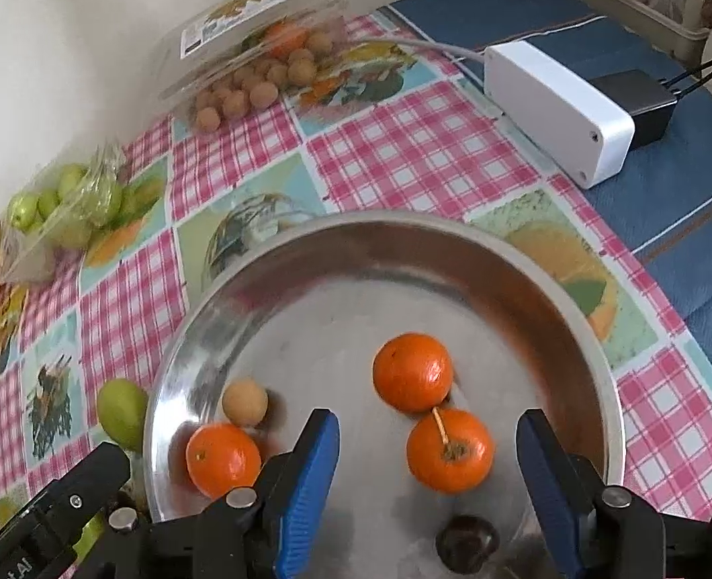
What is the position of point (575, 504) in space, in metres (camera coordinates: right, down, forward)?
(0.042, 0.042, 0.064)

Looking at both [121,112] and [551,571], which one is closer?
[551,571]

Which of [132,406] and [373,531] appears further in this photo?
[132,406]

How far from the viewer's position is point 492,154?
0.25 metres

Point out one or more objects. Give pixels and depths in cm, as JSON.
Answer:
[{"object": "dark fruit", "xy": [467, 543], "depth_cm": 14.1}, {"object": "white box", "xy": [561, 113], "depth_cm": 20.2}, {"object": "stemmed orange", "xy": [450, 449], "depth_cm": 14.9}]

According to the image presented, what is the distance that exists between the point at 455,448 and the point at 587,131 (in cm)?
17.8

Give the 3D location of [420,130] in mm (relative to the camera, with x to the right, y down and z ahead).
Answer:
(42, -113, 274)

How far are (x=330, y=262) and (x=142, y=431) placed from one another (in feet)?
0.50

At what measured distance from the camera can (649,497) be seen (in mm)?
134

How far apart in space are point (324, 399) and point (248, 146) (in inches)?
8.69

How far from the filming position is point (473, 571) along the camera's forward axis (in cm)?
13.8

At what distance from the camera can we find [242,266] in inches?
8.81

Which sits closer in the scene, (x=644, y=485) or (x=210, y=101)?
(x=644, y=485)

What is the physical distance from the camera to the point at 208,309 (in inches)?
8.77

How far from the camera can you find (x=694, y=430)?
138 mm

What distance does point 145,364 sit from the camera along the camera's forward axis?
10.37 inches

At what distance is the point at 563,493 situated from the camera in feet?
0.23

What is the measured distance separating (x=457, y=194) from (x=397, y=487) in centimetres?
17.1
